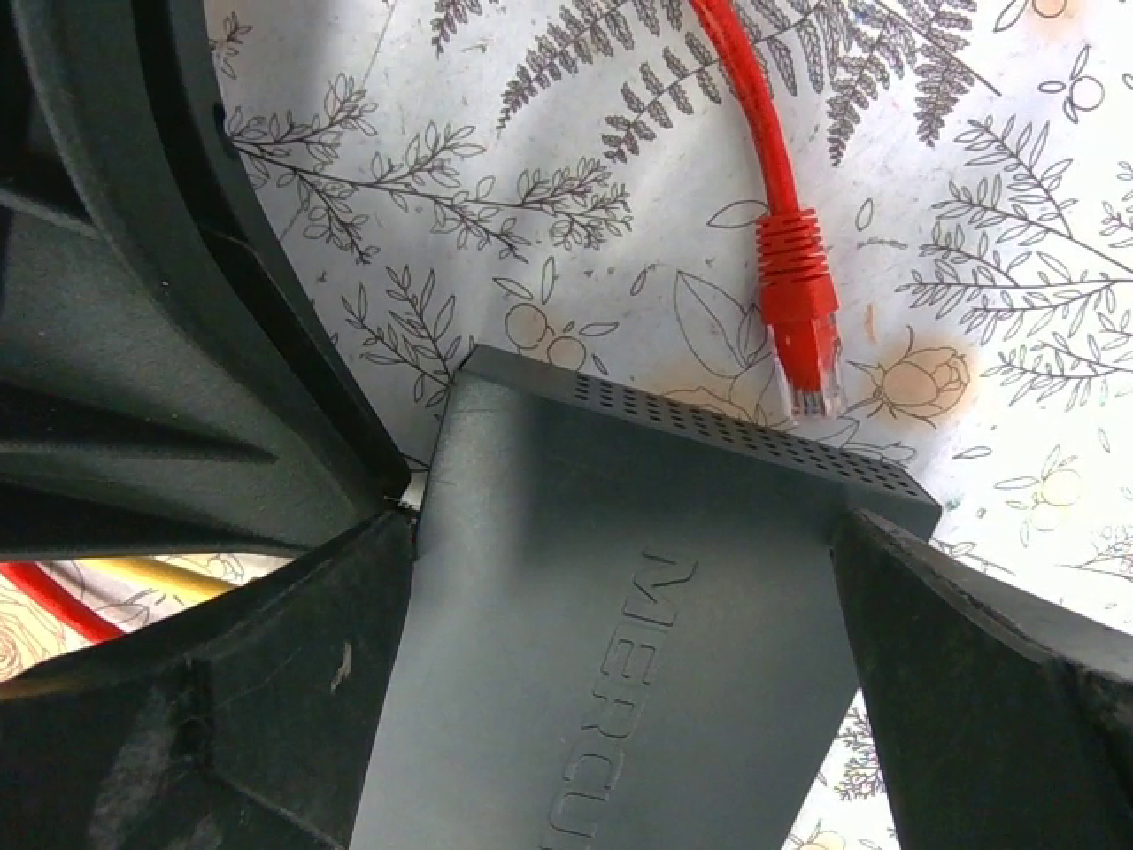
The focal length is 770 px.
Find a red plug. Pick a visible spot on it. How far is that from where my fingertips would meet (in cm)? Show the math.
Where the fingertips would meet: pixel (624, 528), depth: about 14.9 cm
Red plug: pixel (801, 301), depth: about 15.2 cm
Ahead = object depth - fingertip depth = 15.2 - 14.9 = 0.3 cm
Right of the fingertips: about 3.5 cm
Down from the fingertips: about -4.4 cm
Total distance = sqrt(ahead^2 + right^2 + down^2) = sqrt(0.3^2 + 3.5^2 + (-4.4)^2) = 5.6 cm
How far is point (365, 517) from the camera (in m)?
0.145
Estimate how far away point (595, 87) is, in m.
0.149
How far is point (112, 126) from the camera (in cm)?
8.8
